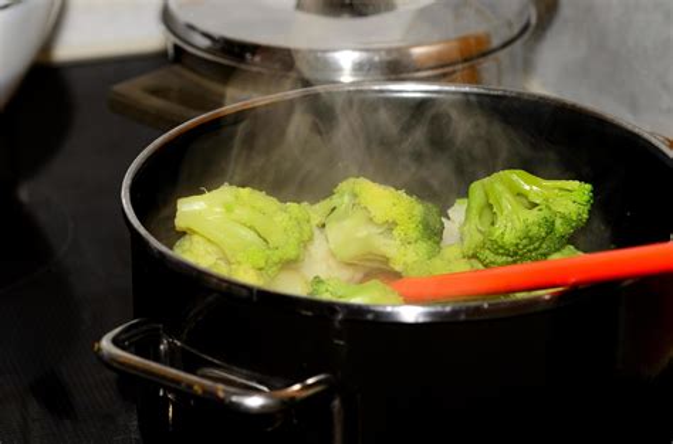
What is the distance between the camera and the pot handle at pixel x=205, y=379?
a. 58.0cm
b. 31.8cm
a
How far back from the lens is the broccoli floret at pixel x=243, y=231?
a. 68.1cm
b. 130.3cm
a
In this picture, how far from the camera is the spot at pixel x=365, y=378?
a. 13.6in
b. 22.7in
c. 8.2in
b
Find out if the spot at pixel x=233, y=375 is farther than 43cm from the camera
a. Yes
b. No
a
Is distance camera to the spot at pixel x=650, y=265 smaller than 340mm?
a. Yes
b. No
b
